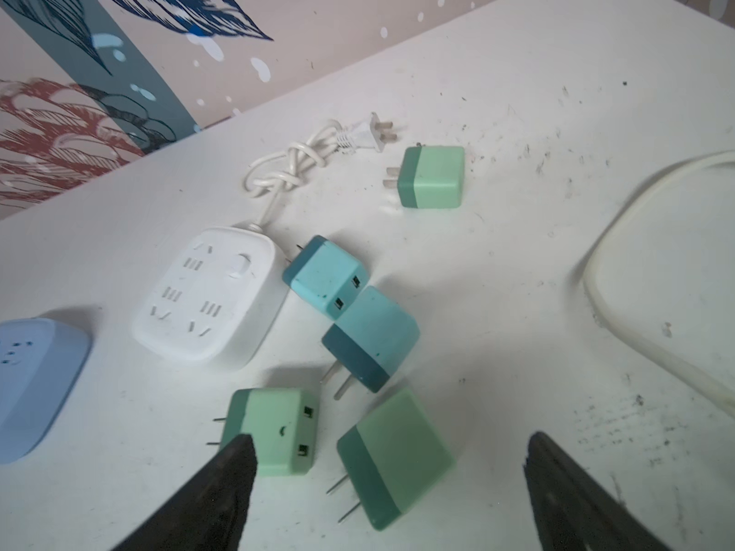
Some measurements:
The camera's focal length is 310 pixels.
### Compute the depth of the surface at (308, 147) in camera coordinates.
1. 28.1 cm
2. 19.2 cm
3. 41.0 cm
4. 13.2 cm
1. 28.1 cm

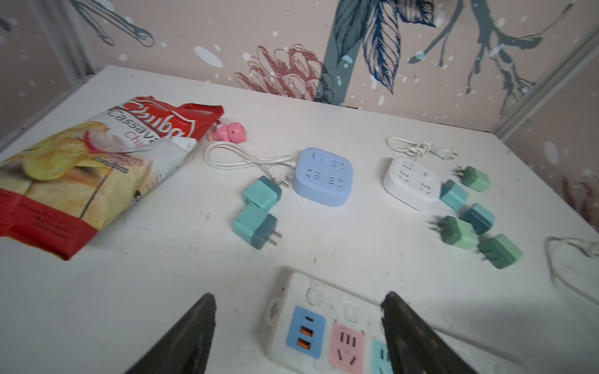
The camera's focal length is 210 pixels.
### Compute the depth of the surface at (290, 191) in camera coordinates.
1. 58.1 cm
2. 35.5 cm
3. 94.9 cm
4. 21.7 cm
2. 35.5 cm

